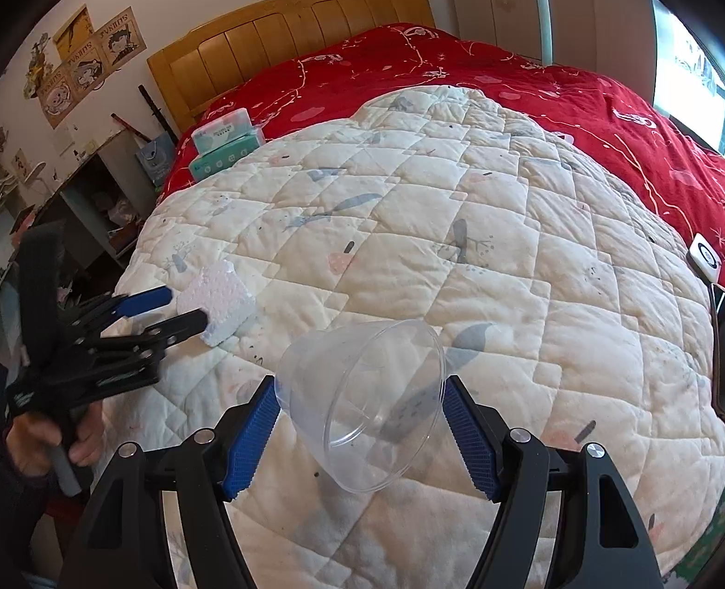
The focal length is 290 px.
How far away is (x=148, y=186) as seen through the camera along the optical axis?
127.3cm

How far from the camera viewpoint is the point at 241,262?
0.879 feet

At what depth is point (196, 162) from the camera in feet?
1.499

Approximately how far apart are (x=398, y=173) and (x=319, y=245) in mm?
134

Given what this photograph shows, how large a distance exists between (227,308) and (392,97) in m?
0.506

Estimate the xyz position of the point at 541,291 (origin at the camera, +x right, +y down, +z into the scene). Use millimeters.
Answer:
(129, -4, 176)

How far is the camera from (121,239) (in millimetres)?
1213

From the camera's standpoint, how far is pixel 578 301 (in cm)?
16.1

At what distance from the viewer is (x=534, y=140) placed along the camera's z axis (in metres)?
0.326

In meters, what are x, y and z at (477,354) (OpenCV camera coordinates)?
(0.065, 0.033, 0.148)

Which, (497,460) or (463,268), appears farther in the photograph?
(463,268)

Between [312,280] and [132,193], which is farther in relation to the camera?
[132,193]

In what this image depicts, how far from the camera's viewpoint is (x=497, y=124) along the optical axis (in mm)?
382

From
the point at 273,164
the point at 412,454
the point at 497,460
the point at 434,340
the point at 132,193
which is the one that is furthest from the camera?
the point at 132,193

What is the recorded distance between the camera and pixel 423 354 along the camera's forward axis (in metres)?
0.130

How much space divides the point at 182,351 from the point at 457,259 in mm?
239

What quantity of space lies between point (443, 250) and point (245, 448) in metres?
0.195

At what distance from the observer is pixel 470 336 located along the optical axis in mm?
161

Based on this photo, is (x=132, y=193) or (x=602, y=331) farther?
(x=132, y=193)

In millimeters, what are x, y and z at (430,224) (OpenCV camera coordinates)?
(59, -61, 239)

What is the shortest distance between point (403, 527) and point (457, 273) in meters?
0.169

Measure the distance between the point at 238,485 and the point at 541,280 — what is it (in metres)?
0.217

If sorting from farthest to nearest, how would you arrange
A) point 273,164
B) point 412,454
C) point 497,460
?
point 273,164
point 412,454
point 497,460
